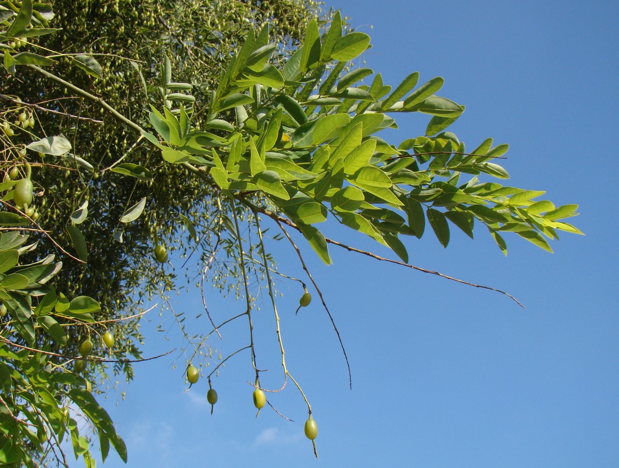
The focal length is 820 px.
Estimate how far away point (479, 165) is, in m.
0.73
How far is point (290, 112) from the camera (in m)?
0.66
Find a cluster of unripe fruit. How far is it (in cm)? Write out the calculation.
Pixel: (256, 399)
Edges: (186, 374), (316, 428)
Size in the image = √((316 - 186)² + (428 - 374)²) = 141 px
Physical size ≈ 11.8 cm
Distance from the camera = focal length · physical size / size in the image = 820 · 11.8 / 141 = 68.6 cm
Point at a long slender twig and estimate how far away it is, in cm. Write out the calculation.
Pixel: (377, 256)
Edges: (241, 199), (523, 306)
Size in the image = √((523 - 241)² + (306 - 199)²) = 302 px
Physical size ≈ 25.7 cm
Distance from the camera = focal length · physical size / size in the image = 820 · 25.7 / 302 = 69.8 cm
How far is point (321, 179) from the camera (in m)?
0.62
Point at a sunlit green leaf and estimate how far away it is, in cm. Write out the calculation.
Pixel: (51, 145)
Edges: (26, 146), (70, 145)
Size in the image = √((70 - 26)² + (146 - 145)²) = 44 px
Physical size ≈ 4.0 cm
Distance from the camera = focal length · physical size / size in the image = 820 · 4.0 / 44 = 74.5 cm
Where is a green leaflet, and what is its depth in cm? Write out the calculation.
Pixel: (316, 242)
Edges: (302, 225), (330, 263)
Size in the image = √((330 - 302)² + (263 - 225)²) = 47 px
Physical size ≈ 3.6 cm
Distance from the camera = focal length · physical size / size in the image = 820 · 3.6 / 47 = 62.8 cm
